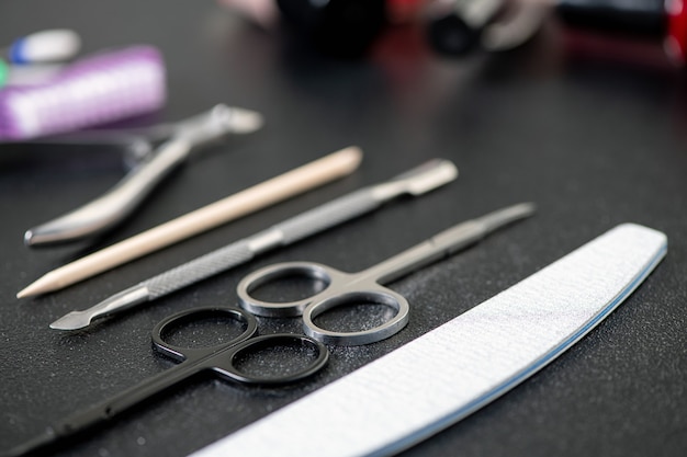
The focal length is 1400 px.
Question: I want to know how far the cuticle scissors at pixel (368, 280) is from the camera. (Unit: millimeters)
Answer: Roughly 362 mm.

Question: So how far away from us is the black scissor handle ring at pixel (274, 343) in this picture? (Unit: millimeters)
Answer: Roughly 337 mm.

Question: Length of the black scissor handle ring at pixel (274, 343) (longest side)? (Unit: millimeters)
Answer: Roughly 25 mm.

